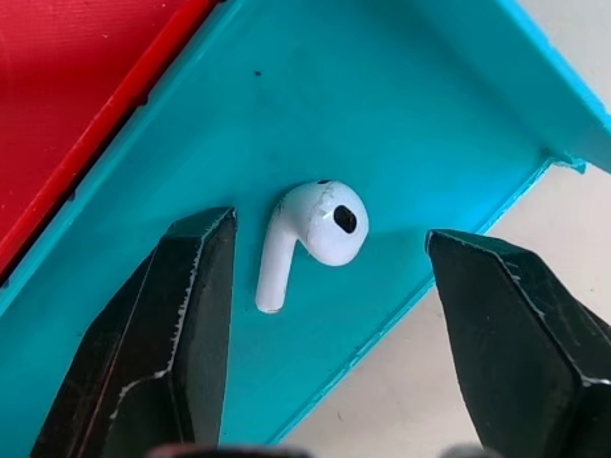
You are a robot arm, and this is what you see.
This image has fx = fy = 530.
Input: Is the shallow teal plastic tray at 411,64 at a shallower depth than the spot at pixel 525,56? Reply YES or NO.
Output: NO
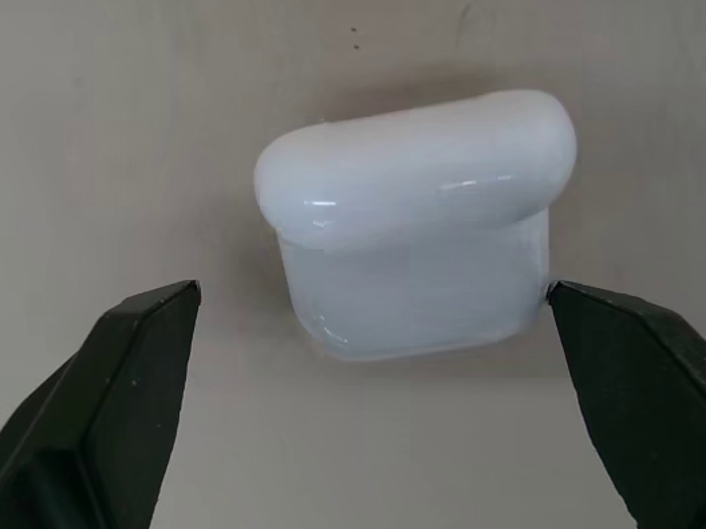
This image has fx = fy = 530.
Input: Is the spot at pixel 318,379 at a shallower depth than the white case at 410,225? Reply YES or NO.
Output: NO
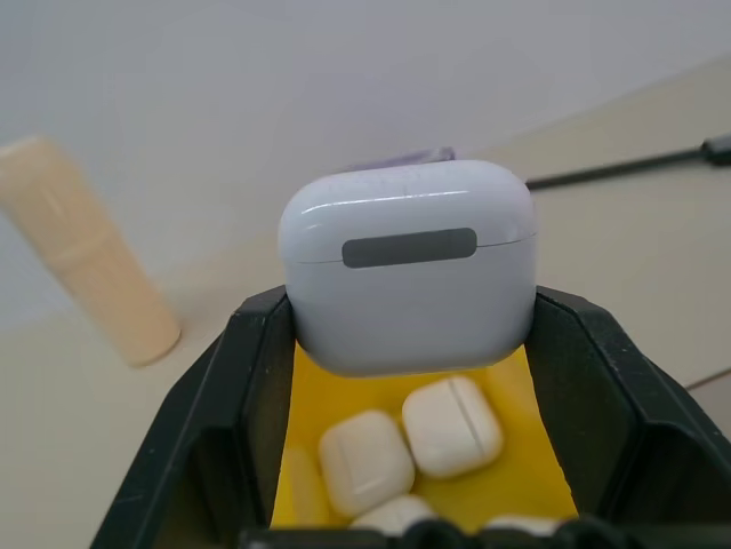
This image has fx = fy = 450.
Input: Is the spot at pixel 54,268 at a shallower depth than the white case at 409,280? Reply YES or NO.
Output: NO
